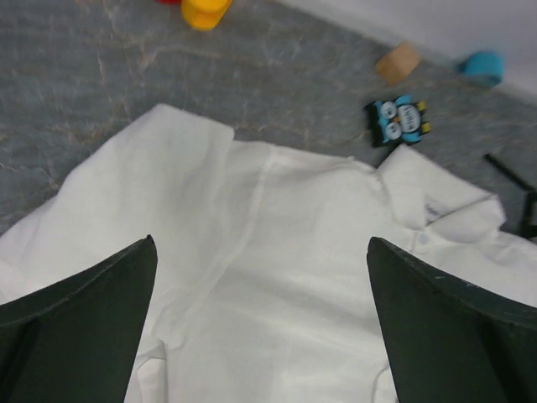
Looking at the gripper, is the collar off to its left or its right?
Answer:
right
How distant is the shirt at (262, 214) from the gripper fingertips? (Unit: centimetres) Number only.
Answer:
19.5
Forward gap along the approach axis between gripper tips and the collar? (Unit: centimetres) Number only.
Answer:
18.5
